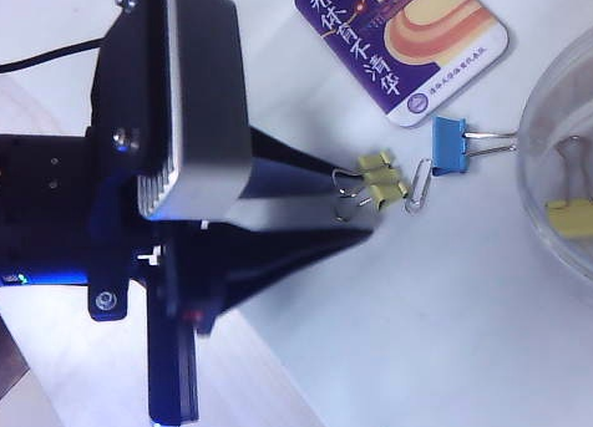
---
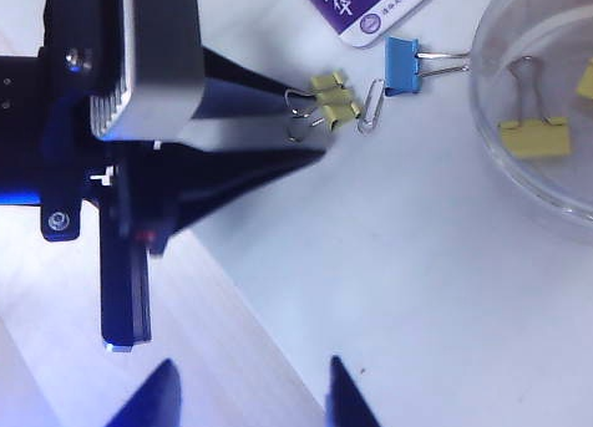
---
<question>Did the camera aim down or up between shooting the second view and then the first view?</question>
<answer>Up</answer>
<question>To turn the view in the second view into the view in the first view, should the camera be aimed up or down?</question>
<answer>Up</answer>
